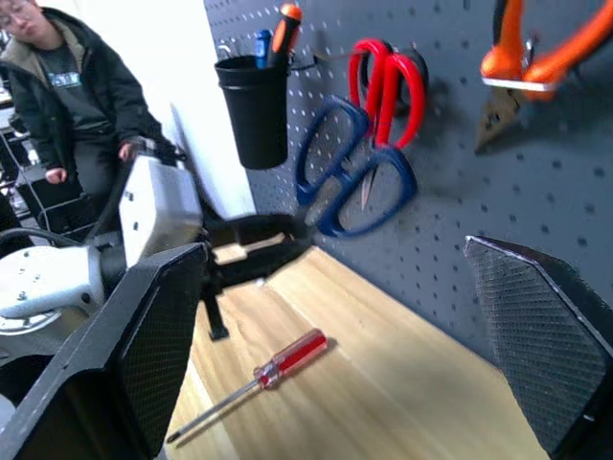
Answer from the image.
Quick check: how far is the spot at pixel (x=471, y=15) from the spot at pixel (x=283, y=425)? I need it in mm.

359 mm

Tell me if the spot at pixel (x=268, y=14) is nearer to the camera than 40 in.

Yep

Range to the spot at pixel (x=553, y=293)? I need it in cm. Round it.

7 cm

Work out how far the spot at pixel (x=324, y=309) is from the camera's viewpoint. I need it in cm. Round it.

46 cm

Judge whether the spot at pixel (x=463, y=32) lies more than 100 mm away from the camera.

Yep

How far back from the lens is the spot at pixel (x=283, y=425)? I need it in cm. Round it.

34 cm

